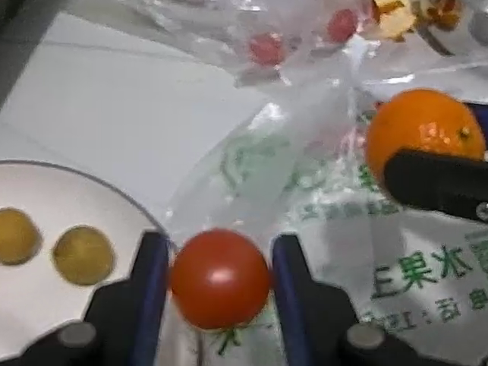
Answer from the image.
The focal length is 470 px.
the red tomato at (221,273) depth estimate	0.11 metres.
the white plate depth estimate	0.18 metres.
3D dist the red tomato at (221,273) to the white plate at (6,307)	0.13 metres.
